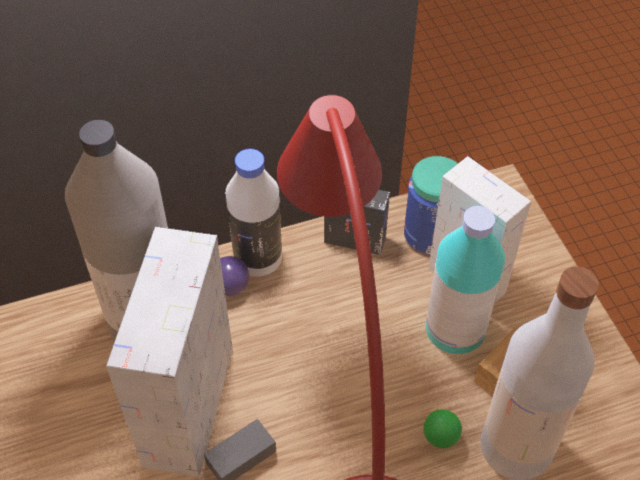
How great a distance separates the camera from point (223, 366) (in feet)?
3.373

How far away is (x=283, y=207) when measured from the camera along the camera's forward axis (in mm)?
1701

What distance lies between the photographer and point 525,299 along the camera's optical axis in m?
1.111

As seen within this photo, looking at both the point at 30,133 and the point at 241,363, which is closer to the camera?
the point at 241,363

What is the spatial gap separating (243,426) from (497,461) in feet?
0.870

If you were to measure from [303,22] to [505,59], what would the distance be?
104.9 cm

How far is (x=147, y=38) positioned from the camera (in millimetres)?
1311

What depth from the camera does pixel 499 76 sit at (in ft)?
7.475

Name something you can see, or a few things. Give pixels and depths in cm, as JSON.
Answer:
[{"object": "ball", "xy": [234, 275], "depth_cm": 108.1}]

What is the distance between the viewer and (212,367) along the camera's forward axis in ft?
3.181

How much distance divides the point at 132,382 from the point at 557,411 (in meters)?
0.377

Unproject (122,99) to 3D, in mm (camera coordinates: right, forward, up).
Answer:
(-284, 1380, 202)

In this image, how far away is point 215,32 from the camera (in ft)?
4.408

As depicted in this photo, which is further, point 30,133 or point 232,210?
point 30,133

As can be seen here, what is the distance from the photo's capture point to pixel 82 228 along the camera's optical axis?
0.897 m

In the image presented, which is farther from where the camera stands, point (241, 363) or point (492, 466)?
point (241, 363)

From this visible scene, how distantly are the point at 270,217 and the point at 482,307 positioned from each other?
24.9cm

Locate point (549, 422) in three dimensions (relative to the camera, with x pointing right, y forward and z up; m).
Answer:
(0.209, 0.875, -0.166)
